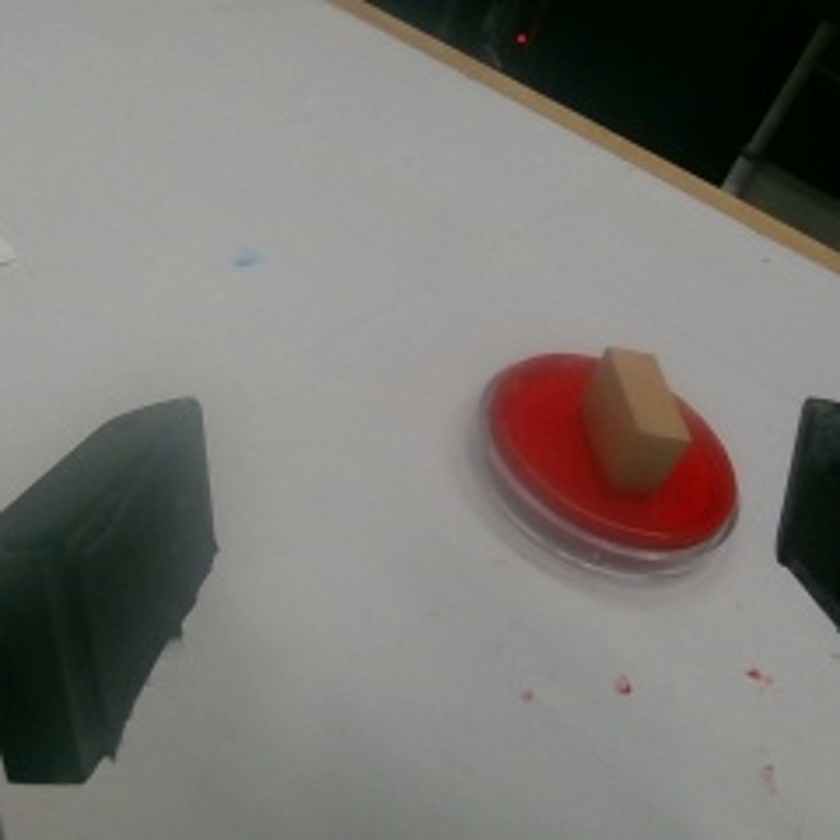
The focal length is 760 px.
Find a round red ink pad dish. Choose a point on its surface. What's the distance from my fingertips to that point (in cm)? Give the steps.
Where the fingertips would meet: pixel (496, 463), depth ≈ 11.2 cm
Round red ink pad dish: pixel (624, 533), depth ≈ 19.4 cm
Forward = object depth − fingertip depth = 19.4 − 11.2 = 8.2 cm
Right of the fingertips ≈ 3.9 cm
Down from the fingertips ≈ 2.3 cm
Total distance = √(forward² + right² + down²) = √(8.2² + 3.9² + 2.3²) = 9.4 cm
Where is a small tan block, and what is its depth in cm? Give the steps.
Position in the image: (631, 411)
Edges: (603, 363), (663, 482)
Apparent size = √((663 − 603)² + (482 − 363)²) = 133 px
True size ≈ 3.6 cm
Depth = focal length × true size ÷ apparent size = 760 × 3.6 ÷ 133 = 20.6 cm
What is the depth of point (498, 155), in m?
0.394
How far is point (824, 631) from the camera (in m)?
0.210
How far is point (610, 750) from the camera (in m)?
0.165
